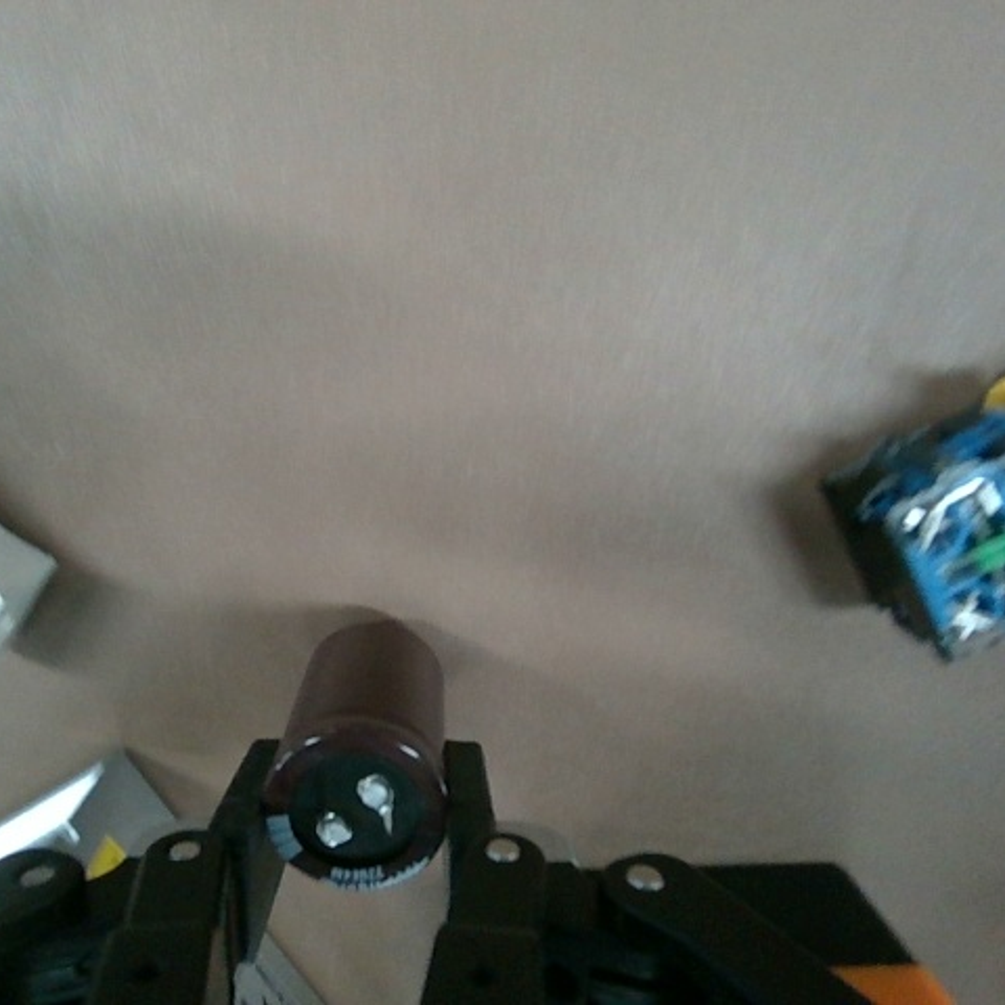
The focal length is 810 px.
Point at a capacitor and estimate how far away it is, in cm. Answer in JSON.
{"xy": [361, 761], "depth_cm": 12.6}
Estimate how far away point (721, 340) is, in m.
0.159
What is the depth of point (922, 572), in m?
0.144
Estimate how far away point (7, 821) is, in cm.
18.7
